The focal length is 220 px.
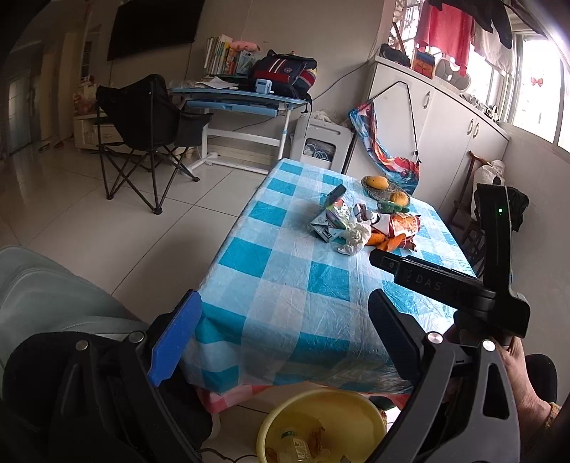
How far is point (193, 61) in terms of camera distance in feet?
4.09

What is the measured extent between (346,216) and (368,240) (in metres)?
0.06

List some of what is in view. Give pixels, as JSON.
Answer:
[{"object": "round yellow plastic basin", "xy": [320, 424]}]

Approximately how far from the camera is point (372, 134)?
113.2cm

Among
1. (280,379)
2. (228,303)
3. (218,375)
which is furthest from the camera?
(280,379)

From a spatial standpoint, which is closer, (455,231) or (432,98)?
(432,98)

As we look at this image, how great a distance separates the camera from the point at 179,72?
1.31m

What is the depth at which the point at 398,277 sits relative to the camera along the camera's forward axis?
14.8 centimetres

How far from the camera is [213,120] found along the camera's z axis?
147.9cm

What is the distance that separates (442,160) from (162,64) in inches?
91.92

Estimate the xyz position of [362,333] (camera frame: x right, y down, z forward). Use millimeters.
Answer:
(85, 111, 211)

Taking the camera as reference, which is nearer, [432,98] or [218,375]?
[218,375]

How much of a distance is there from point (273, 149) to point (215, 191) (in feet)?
1.91

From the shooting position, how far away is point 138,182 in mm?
1140

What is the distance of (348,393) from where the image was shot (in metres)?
0.28

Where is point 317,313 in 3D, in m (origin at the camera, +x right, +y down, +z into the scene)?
(0.036, 0.089, 0.224)

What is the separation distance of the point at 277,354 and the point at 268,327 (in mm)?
41

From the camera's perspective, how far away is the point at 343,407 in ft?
1.03
